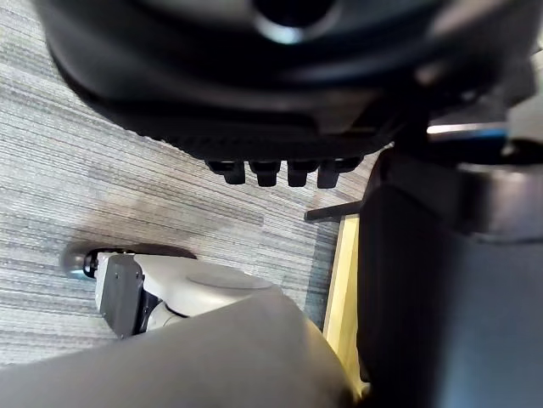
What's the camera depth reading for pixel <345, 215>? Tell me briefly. The z-distance from the camera to pixel <345, 215> is 17.9 inches.
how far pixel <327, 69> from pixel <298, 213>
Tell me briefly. Going straight from pixel <327, 69> to pixel <298, 213> covers 19.8 inches.
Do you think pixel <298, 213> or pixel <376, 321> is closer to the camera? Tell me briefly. Between pixel <298, 213> and pixel <376, 321>, the one more in the foreground is pixel <376, 321>.
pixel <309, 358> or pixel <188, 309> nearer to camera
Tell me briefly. Out of pixel <309, 358> and pixel <188, 309>, closest to the camera is pixel <309, 358>.
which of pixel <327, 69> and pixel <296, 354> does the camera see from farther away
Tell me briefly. Of the pair pixel <327, 69> and pixel <296, 354>, the one farther out is pixel <296, 354>.
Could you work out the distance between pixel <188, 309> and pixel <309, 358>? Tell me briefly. The 3D distance between pixel <188, 309> and pixel <309, 358> comes to 3.5 inches.
